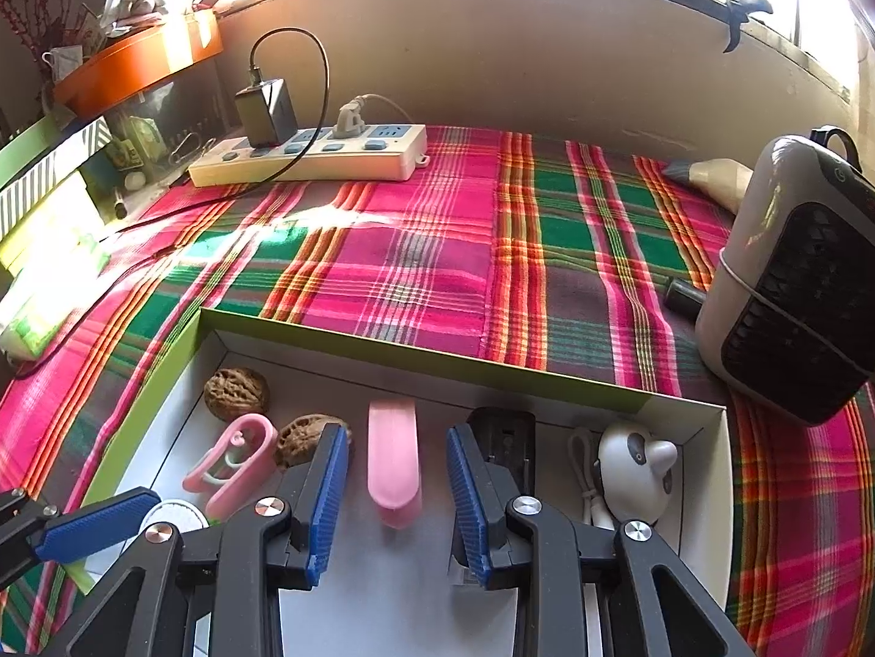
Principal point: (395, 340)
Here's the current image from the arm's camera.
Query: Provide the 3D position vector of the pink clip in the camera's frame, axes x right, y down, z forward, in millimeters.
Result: (-69, 54, 140)
